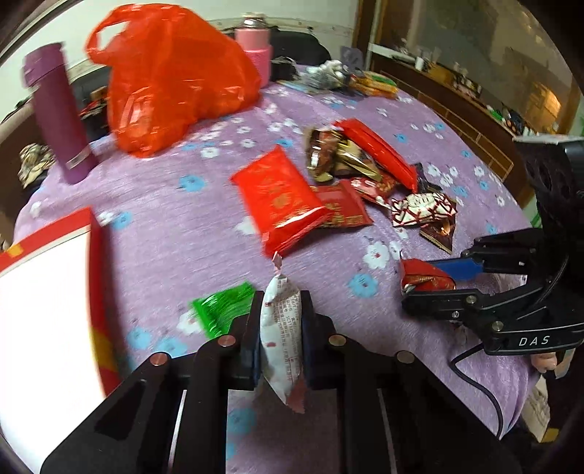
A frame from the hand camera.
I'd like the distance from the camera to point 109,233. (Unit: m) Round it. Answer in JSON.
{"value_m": 0.17}
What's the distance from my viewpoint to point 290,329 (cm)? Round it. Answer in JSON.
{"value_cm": 9}
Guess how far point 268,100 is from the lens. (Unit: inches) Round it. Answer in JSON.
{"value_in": 13}
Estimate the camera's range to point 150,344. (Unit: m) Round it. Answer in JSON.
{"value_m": 0.12}
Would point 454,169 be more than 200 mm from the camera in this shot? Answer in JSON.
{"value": true}
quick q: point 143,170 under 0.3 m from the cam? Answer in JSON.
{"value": true}
